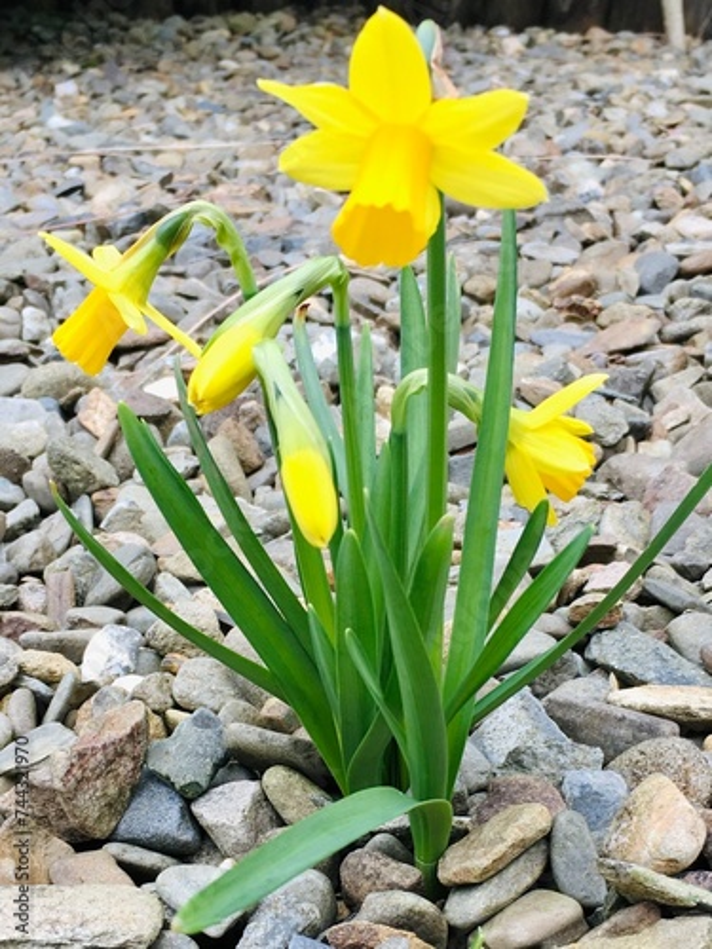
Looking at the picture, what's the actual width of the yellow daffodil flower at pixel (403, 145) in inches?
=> ~2.1 inches
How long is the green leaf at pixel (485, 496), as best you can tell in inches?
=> ~4.9 inches
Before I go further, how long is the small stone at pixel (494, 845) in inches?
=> ~1.1 inches
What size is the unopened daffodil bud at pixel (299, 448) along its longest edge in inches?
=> ~1.6 inches
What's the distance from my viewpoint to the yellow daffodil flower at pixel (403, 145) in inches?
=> ~13.2 inches
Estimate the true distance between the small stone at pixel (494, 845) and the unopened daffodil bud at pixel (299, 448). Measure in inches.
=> ~4.1 inches
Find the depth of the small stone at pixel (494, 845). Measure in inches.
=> ~15.4 inches
